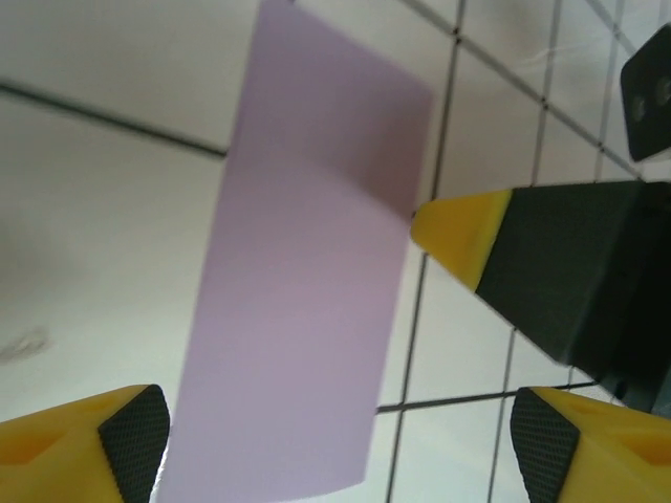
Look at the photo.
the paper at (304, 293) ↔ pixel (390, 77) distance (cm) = 11.0
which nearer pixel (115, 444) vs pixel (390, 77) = pixel (115, 444)
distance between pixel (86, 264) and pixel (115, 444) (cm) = 6.9
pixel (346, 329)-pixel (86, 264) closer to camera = pixel (86, 264)
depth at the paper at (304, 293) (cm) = 17.4
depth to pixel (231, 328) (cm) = 15.5
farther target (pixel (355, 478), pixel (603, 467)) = pixel (355, 478)
